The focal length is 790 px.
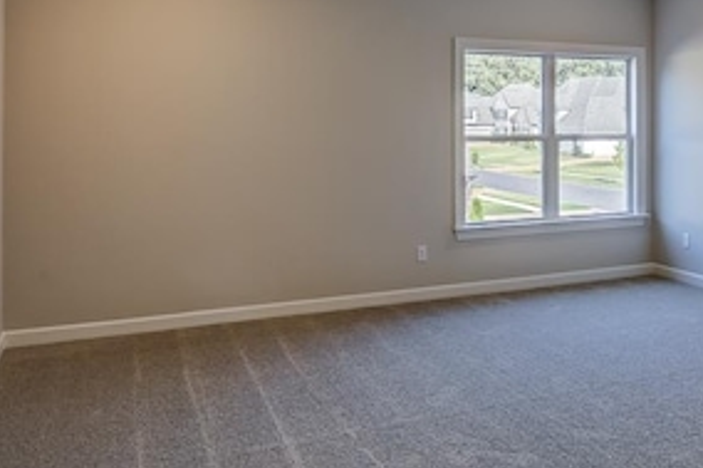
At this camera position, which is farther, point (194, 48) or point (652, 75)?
point (652, 75)

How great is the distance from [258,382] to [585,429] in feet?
5.95

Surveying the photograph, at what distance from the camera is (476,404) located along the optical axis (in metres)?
4.10

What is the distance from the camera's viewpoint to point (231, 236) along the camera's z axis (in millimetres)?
5880

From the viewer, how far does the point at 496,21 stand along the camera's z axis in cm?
621

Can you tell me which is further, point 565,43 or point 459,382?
point 565,43

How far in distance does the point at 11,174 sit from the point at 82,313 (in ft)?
3.24

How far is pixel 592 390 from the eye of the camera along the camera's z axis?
4.19 metres

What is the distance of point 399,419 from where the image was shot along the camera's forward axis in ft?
13.0

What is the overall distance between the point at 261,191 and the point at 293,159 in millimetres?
318

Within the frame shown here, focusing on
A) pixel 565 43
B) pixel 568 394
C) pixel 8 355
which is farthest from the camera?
pixel 565 43

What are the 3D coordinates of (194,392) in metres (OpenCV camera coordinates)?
(-0.77, 0.80, 4.53)

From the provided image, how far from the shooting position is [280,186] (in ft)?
19.4

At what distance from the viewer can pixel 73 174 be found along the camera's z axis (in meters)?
5.55

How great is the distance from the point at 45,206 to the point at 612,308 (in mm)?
3919

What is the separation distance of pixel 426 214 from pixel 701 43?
2.71 m

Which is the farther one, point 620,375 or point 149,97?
point 149,97

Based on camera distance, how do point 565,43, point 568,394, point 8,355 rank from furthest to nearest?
point 565,43
point 8,355
point 568,394

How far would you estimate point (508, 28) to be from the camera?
6.25 metres

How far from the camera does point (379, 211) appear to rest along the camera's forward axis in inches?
242

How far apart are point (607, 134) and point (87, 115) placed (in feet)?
13.5

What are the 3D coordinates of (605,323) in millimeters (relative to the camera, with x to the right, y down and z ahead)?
(1767, 629, 5433)

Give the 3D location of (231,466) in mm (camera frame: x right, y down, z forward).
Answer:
(-456, 932, 3574)
